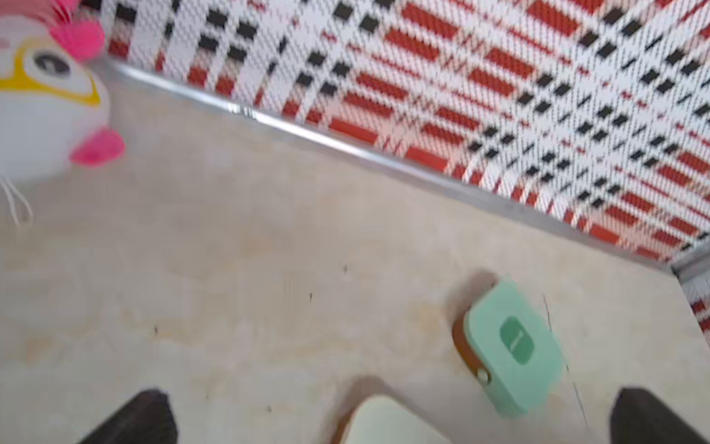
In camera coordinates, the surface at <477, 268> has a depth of 56 cm.
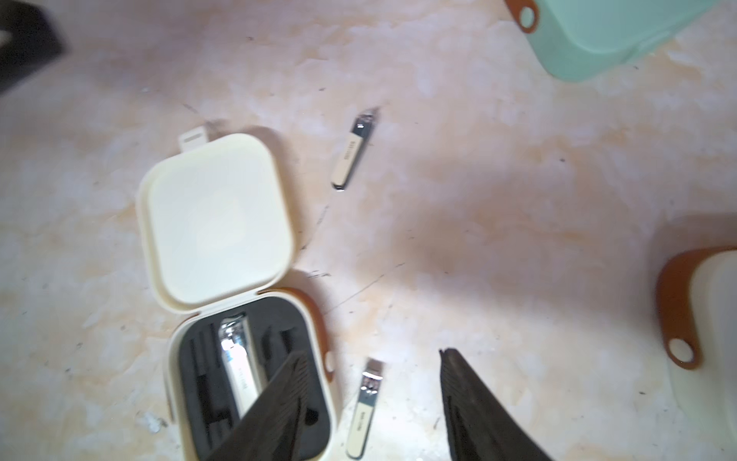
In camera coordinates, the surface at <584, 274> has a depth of 17 cm.
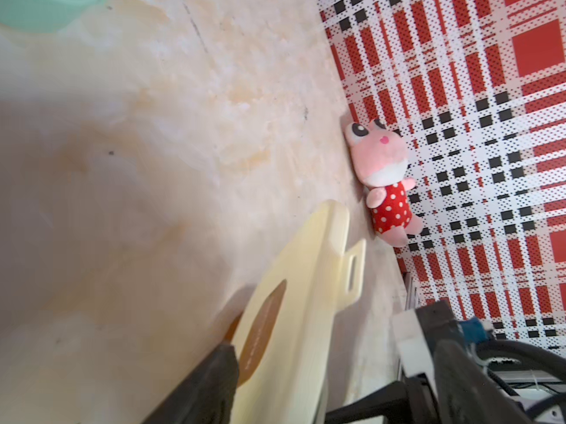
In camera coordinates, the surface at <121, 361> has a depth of 15 cm.
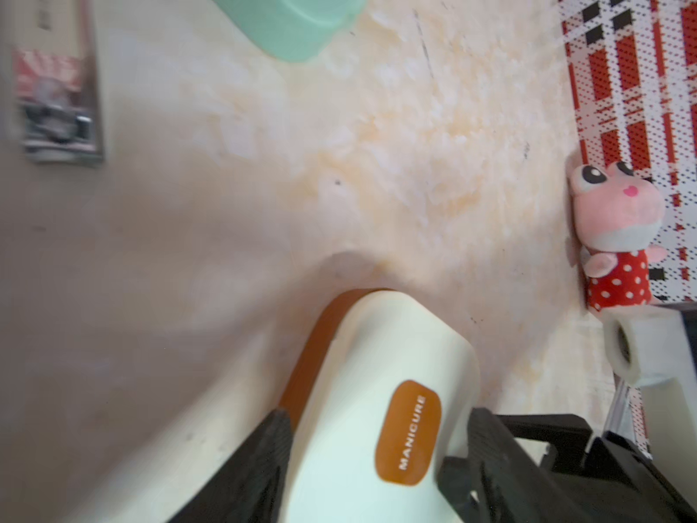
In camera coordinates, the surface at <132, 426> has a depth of 10 cm.
